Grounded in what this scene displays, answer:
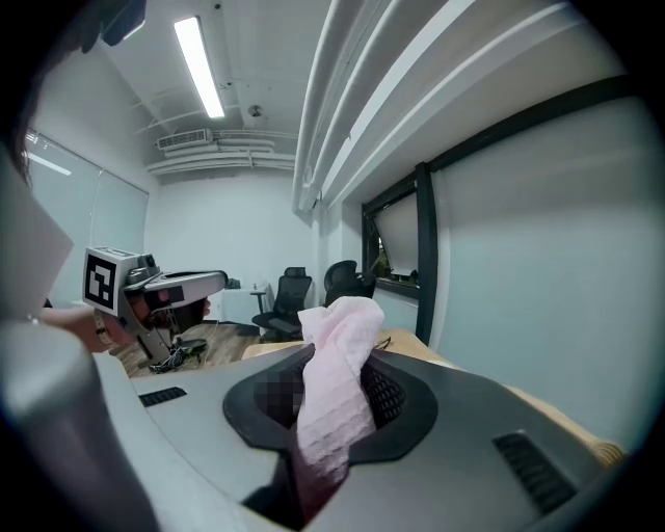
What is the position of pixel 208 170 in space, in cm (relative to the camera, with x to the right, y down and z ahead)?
(-227.6, -178.0, 208.8)

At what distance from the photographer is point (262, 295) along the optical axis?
6.659 ft

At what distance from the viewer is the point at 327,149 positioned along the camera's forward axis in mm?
1037

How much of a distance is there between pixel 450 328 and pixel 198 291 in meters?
1.19

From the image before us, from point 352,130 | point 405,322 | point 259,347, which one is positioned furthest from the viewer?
point 405,322

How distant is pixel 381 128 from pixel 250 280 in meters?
2.61

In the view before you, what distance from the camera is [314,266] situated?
93.86 inches

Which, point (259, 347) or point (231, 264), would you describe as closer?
point (259, 347)

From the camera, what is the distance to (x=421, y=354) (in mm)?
540

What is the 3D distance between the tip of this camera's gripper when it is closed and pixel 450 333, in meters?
1.10

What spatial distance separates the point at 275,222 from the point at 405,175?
2141 mm

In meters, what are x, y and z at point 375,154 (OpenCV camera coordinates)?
(0.306, -0.855, 0.988)

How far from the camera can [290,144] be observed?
7.289 feet

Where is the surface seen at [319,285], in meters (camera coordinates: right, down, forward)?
(-0.231, 0.249, 2.406)

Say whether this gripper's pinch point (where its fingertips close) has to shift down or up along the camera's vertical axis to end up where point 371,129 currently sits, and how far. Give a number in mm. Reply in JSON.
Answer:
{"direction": "up", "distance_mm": 1003}

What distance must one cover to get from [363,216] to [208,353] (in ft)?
8.34

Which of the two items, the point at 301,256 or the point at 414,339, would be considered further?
the point at 301,256

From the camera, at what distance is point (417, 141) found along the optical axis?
67.5 cm

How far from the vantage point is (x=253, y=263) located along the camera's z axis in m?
2.43

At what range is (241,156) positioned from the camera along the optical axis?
1.88 metres

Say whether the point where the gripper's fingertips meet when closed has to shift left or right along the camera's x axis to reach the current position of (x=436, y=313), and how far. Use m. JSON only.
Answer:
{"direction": "right", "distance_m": 0.694}

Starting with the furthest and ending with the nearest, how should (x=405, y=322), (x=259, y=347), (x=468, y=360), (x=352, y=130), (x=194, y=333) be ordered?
(x=194, y=333) → (x=405, y=322) → (x=352, y=130) → (x=468, y=360) → (x=259, y=347)

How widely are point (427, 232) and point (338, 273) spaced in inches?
24.77

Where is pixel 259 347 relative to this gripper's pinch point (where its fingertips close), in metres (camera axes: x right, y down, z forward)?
(-0.328, 0.296, 0.510)

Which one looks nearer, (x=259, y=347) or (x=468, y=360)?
(x=259, y=347)

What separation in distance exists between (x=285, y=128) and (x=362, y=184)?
1979 millimetres

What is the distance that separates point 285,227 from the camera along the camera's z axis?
2.58 m
